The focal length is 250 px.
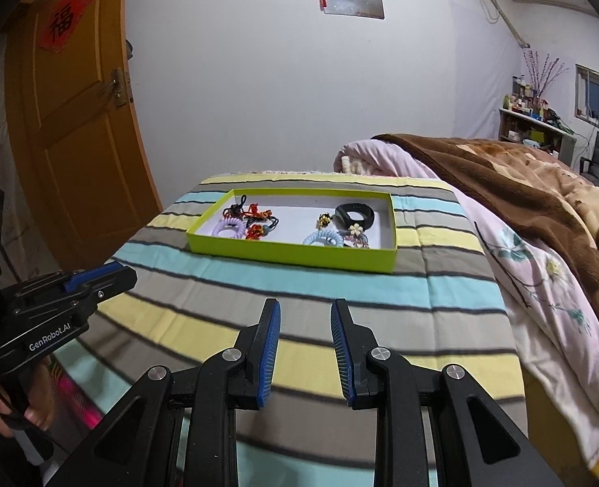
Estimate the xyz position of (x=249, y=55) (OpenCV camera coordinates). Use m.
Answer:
(-0.270, -0.998, 1.033)

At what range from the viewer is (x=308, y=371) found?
0.189m

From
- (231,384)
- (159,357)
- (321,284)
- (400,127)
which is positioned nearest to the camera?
(231,384)

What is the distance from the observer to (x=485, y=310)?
0.204 meters

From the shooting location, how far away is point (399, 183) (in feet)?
1.543

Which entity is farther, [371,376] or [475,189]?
[475,189]

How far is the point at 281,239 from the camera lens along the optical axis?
34.8 centimetres

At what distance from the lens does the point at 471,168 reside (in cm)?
55.9

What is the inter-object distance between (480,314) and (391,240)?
152mm

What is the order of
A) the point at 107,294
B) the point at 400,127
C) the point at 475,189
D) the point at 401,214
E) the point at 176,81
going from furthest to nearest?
1. the point at 400,127
2. the point at 176,81
3. the point at 475,189
4. the point at 401,214
5. the point at 107,294

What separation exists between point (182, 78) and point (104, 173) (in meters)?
0.644

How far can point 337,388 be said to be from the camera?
17.3 centimetres

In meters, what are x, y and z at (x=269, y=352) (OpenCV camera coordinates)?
(-0.012, 0.041, 0.088)

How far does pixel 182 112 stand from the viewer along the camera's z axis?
44.52 inches

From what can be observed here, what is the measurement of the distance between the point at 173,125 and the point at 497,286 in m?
1.508

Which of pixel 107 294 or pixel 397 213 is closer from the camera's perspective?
pixel 107 294

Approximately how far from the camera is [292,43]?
3.388 ft

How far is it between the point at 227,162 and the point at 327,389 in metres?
1.389

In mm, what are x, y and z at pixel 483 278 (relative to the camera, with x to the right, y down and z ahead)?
(222, 42, 239)

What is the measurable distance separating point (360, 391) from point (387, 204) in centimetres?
34.8

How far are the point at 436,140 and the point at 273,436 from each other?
0.869 metres

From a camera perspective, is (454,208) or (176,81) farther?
(176,81)

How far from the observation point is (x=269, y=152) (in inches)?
54.07
